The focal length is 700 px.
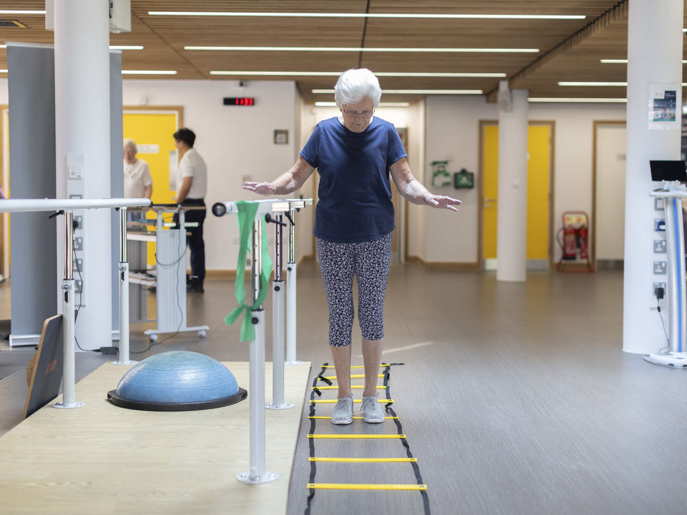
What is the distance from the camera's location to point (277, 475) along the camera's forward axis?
2.24m

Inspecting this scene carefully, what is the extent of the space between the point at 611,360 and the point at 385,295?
12.5 ft

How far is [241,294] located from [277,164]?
7.59 metres

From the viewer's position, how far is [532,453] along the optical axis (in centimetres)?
265

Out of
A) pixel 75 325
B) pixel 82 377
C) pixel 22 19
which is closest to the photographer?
pixel 82 377

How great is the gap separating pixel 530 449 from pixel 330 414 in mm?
908

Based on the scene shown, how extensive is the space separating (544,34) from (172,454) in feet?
19.1

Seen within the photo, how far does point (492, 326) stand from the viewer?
18.7 ft

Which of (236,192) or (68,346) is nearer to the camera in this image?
(68,346)

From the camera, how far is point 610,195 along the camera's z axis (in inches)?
441

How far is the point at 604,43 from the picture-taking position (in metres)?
6.73

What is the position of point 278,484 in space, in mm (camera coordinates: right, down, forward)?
(-202, 702, 2181)

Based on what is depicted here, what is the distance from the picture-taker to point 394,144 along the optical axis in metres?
2.92

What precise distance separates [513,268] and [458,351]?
5138 mm

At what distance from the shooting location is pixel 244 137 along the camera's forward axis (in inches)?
376

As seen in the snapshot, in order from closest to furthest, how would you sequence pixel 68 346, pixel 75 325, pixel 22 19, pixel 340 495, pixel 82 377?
pixel 340 495, pixel 68 346, pixel 82 377, pixel 75 325, pixel 22 19

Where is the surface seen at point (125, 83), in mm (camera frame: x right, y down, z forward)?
(-2926, -2338, 9497)

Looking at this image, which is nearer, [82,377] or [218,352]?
[82,377]

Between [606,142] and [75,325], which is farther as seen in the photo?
[606,142]

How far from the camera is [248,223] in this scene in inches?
84.2

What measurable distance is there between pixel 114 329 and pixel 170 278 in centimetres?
58

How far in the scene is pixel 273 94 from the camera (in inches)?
376

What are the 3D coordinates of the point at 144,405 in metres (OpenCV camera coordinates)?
(-0.84, 0.62, 2.97)
